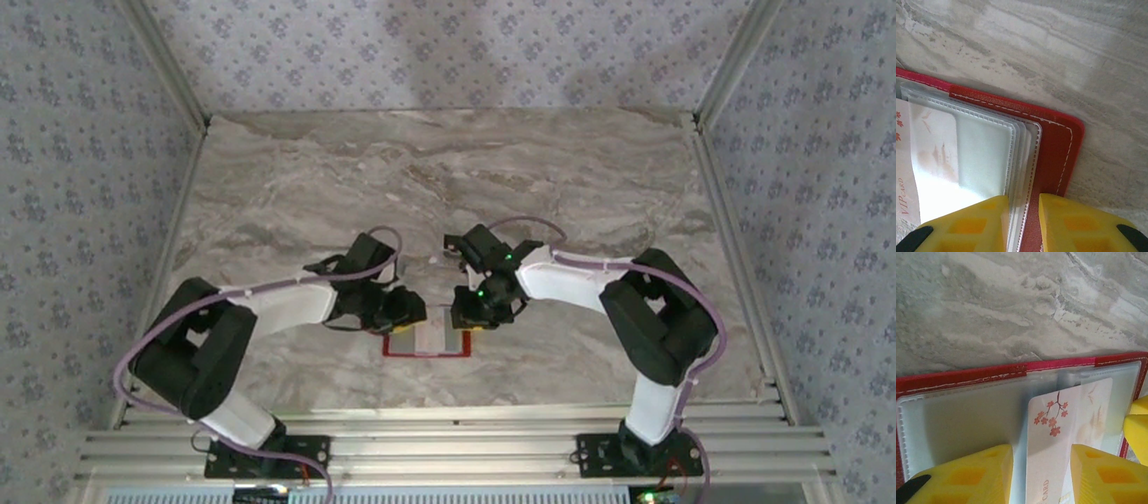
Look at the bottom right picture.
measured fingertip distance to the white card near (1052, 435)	1 cm.
